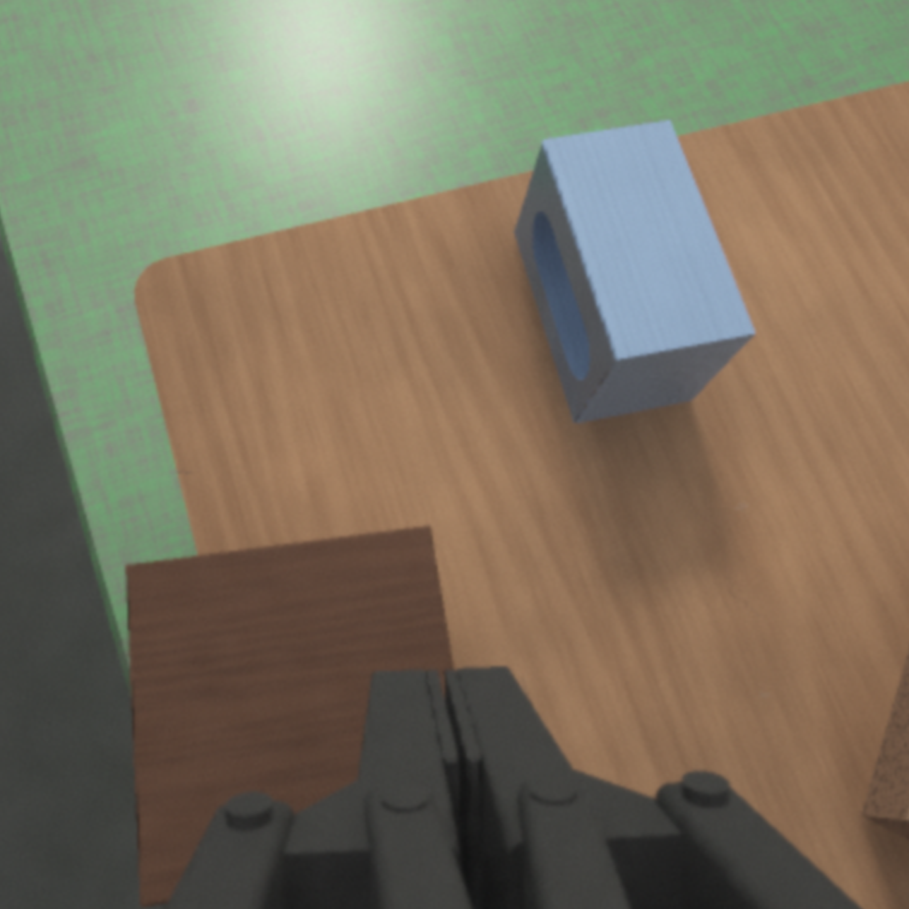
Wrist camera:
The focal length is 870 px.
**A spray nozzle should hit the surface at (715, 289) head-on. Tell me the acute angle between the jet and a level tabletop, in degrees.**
90

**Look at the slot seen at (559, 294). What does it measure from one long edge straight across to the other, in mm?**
19

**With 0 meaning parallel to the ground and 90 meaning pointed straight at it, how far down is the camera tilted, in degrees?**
69

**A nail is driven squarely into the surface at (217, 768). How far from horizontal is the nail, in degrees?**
90

